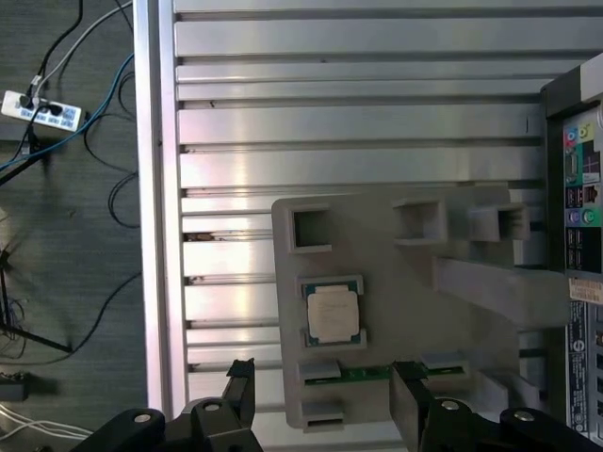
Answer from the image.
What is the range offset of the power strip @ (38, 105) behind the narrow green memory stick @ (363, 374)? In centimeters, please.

78.0 cm

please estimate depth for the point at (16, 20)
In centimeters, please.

113.5 cm

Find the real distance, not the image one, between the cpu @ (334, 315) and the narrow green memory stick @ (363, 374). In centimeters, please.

5.8 cm

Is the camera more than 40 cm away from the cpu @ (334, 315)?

no

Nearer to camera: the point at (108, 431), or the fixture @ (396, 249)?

the point at (108, 431)

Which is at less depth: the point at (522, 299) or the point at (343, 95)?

the point at (522, 299)

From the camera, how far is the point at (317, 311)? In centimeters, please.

31.8 cm

